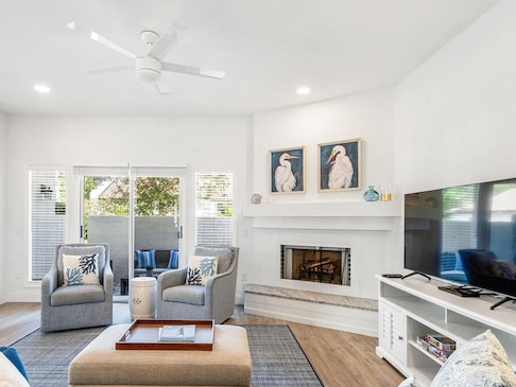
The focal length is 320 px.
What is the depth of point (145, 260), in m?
4.918
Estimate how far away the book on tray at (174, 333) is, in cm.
222.1
